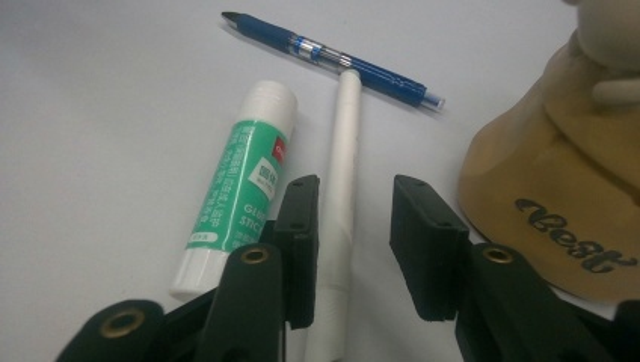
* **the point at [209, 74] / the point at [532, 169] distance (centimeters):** 16.7
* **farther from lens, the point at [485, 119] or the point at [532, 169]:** point at [485, 119]
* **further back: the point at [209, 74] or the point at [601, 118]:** point at [209, 74]
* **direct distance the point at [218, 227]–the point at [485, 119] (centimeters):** 14.7
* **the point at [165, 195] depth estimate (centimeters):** 14.4
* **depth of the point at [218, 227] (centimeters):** 11.1
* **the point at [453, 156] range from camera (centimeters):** 16.1
